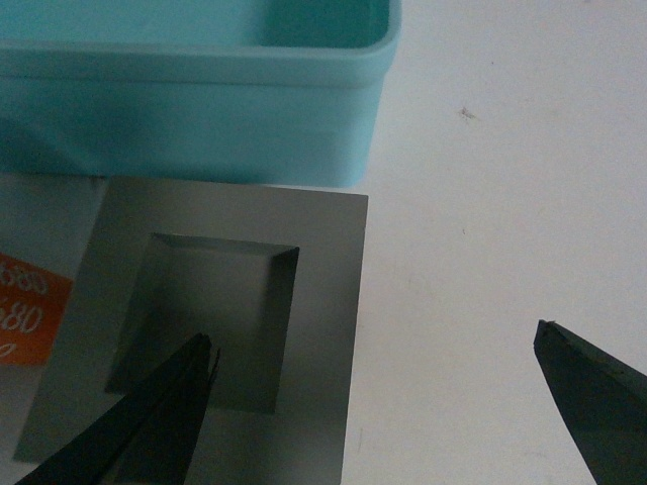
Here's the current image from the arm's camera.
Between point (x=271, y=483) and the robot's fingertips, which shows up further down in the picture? point (x=271, y=483)
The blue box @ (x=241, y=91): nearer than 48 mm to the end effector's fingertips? no
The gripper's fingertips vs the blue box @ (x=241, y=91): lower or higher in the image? lower
